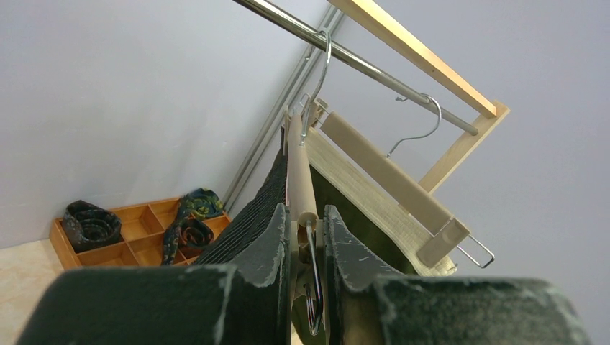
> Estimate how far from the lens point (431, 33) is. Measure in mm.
606
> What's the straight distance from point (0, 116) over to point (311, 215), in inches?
19.5
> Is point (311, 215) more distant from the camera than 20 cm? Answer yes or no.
No
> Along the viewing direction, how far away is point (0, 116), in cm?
40.4
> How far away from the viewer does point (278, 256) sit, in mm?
86
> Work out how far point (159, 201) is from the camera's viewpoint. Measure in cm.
72.3
